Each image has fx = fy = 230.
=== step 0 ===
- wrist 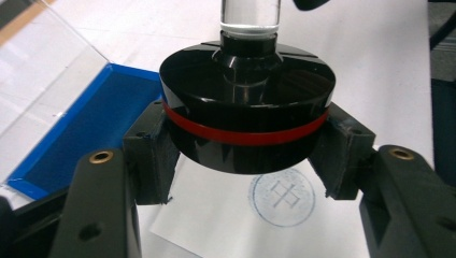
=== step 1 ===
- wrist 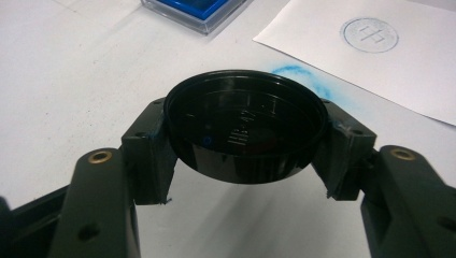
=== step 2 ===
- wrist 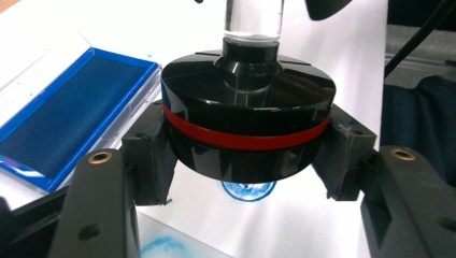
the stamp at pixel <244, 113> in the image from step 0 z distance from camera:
2.1 in
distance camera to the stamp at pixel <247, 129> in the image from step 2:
2.3 in
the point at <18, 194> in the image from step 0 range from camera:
7.4 in
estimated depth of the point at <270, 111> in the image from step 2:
2.2 in
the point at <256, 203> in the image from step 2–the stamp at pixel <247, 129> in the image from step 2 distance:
4.3 in
